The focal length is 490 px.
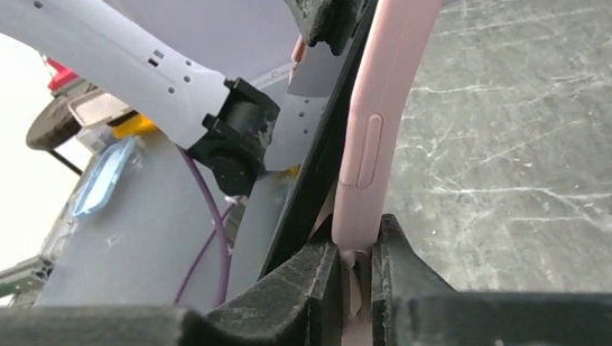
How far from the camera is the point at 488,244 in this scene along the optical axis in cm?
38.1

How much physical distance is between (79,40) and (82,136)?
58.3cm

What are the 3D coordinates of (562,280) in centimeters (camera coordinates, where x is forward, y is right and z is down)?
(32.7, 18.4, 7.8)

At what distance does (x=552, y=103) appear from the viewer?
0.426 metres

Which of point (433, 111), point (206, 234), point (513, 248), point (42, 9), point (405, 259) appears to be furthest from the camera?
point (206, 234)

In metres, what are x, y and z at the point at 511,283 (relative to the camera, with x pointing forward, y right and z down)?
(0.349, 0.155, 0.084)

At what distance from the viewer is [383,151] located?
0.341ft

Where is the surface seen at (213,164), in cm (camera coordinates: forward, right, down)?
(46.0, -8.2, -0.8)

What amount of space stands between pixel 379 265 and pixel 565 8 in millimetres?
509

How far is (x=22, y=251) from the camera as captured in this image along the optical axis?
2.526 meters

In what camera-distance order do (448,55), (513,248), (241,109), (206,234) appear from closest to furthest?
(513,248) → (241,109) → (448,55) → (206,234)

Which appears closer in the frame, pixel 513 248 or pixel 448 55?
pixel 513 248

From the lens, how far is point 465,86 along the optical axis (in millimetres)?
511

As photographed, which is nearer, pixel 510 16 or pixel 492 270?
pixel 492 270

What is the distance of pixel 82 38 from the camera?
40.6cm

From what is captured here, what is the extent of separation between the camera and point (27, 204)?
8.450 ft

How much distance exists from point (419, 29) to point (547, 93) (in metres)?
0.408

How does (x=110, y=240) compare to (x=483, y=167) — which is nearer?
(x=483, y=167)

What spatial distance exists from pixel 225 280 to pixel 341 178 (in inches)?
18.00

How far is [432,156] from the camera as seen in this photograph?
47.8 centimetres

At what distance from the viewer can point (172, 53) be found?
44.3 centimetres

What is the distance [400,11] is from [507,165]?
367 millimetres

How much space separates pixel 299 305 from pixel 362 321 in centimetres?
5.4
